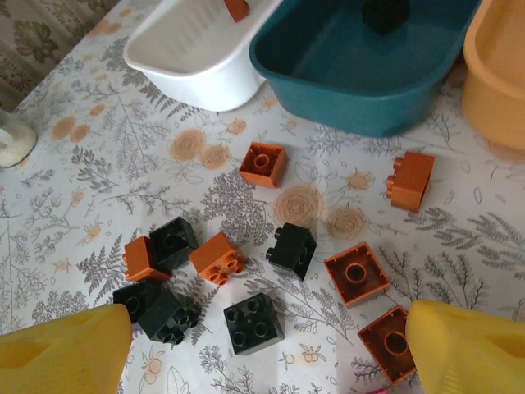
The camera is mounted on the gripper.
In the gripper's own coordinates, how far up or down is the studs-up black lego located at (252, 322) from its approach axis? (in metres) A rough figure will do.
Shift 0.10 metres down.

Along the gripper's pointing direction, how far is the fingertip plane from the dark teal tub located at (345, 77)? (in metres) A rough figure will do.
Estimated 0.26 metres.

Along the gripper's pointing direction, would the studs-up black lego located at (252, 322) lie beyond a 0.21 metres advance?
No

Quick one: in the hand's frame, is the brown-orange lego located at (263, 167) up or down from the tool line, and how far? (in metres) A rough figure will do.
Move 0.02 metres down.

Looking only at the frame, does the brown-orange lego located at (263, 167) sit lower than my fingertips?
No.

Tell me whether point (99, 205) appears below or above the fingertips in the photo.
Point (99, 205) appears above the fingertips in the photo.

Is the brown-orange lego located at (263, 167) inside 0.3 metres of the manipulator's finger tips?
Yes

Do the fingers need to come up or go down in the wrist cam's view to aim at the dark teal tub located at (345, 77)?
The gripper should go up.

